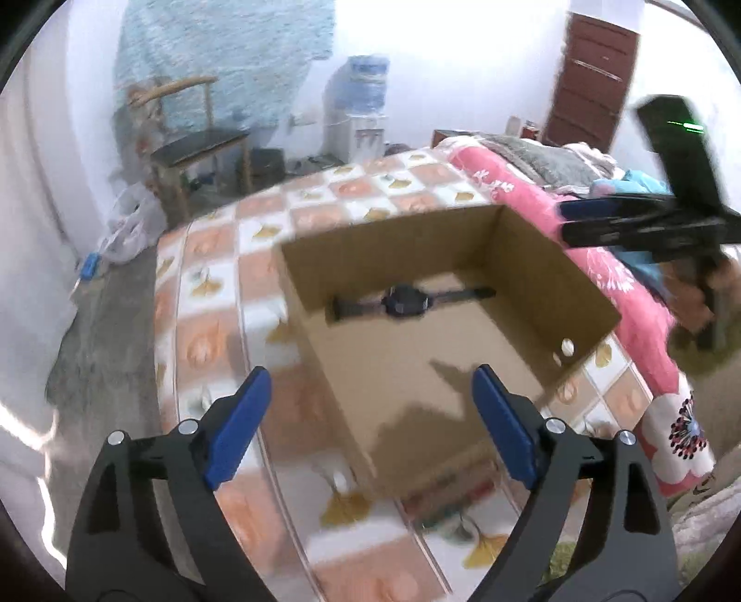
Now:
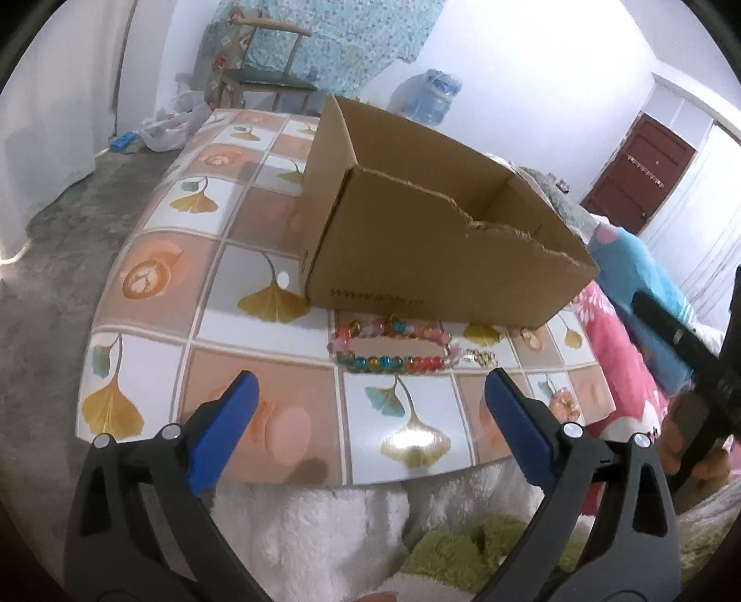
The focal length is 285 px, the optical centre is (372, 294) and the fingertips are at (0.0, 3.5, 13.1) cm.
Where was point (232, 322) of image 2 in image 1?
[326, 540]
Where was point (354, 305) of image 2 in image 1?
[406, 480]
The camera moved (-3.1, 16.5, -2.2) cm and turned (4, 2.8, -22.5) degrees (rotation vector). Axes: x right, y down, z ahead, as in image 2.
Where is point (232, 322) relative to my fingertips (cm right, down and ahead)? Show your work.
Same point in image 1: (326, 540)
Lens distortion: too large to triangulate
Estimated depth ≈ 17.2 cm
Right of the camera ≈ -9.3 cm
Down from the camera ≈ 1.9 cm
Offset = (right, down, depth) - fingertips = (-9.3, 1.9, 17.2) - (0.0, 3.5, 13.1) = (-9.3, -1.6, 4.1) cm
If I closed now, would that point be between the fingertips? no
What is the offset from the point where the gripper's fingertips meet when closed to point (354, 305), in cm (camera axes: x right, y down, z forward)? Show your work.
Same point in image 1: (406, 480)
Lens distortion: too large to triangulate
Estimated depth ≈ 21.4 cm
Right of the camera = (x - centre x) * depth / focal length = (354 - 372) * 21.4 / 285 = -1.4 cm
Down from the camera = (y - centre y) * depth / focal length = (305 - 294) * 21.4 / 285 = 0.8 cm
Offset = (right, down, depth) - fingertips = (-1.4, 0.8, 21.4) - (0.0, 3.5, 13.1) = (-1.4, -2.7, 8.3) cm
If I closed now, would that point be between the fingertips? no
